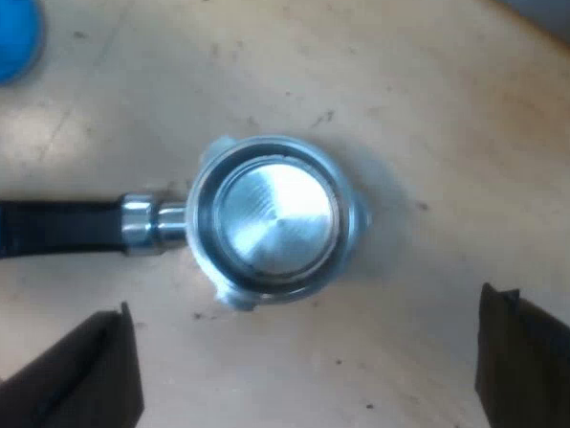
Q1. The blue tamper at (8, 28) to the point at (76, 383), how far? (Unit: centimetres)
A1. 19.5

Q2. From the machine at (558, 10), how far is the point at (88, 39)? (Unit: centimetres)
A2. 18.0

Q3. What's the z-distance of the point at (286, 195) from the camera? (Unit: centimetres)
A3. 21.7

Q4. I want to know how far the blue tamper at (8, 28) is from the camera. (Unit: centimetres)
A4. 23.7

Q5. Camera-to-machine at (558, 10) range? (Unit: centimetres)
A5. 18.8

